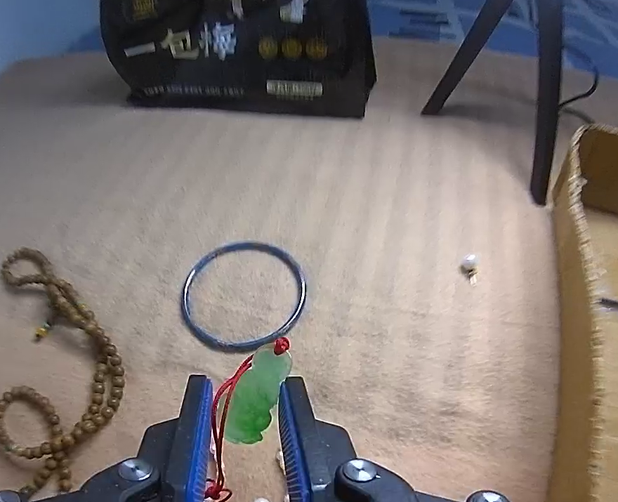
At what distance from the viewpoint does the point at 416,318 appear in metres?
0.23

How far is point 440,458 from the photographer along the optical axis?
0.18m

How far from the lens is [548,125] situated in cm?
25.7

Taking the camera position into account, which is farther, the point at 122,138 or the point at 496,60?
the point at 496,60

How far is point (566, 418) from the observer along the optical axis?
0.16 metres

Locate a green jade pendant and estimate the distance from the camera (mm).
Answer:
[258,401], 125 mm

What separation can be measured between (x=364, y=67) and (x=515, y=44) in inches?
11.43

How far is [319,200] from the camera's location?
0.29m

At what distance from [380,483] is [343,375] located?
0.13 m

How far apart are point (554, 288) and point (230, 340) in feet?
0.63

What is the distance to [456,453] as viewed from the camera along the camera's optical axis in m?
0.18

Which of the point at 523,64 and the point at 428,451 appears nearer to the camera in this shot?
the point at 428,451

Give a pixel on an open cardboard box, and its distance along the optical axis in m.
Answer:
(580, 349), 0.161 m

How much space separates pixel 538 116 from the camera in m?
0.26

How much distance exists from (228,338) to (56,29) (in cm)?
66.9

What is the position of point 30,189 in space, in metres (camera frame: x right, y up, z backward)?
(-0.245, 0.059, -0.324)

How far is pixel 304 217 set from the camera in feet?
0.91

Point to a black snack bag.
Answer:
(236, 33)

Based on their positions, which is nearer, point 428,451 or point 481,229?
point 428,451

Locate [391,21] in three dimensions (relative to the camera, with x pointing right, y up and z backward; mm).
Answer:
(118, 299, -505)
